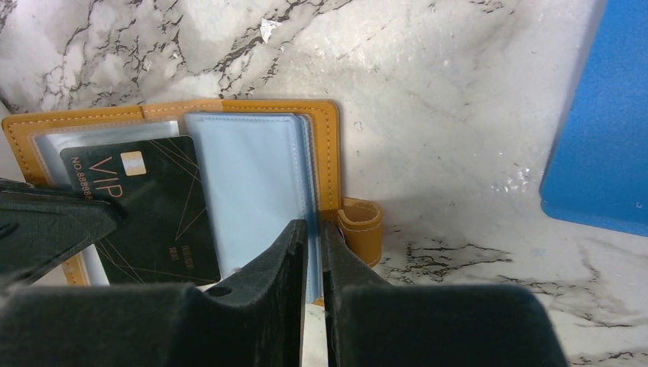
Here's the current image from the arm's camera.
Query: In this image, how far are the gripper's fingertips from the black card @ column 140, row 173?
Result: 0.083 m away.
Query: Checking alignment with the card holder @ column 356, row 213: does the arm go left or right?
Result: I'd say right.
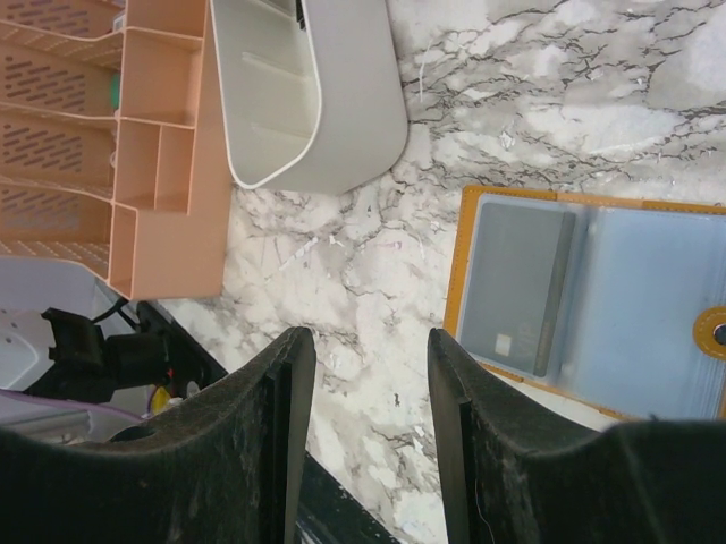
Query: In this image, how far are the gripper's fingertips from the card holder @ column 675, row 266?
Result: 0.147 m away.
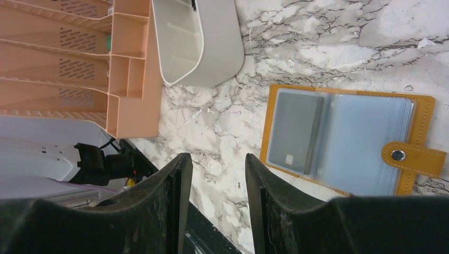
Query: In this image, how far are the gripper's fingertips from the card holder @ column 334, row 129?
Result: 0.142 m away.
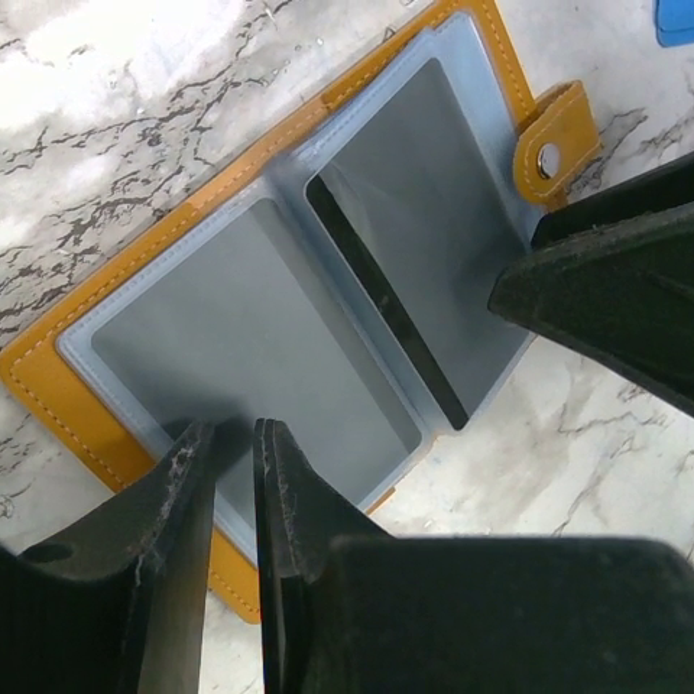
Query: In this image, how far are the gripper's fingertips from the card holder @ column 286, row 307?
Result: 0.033 m away.
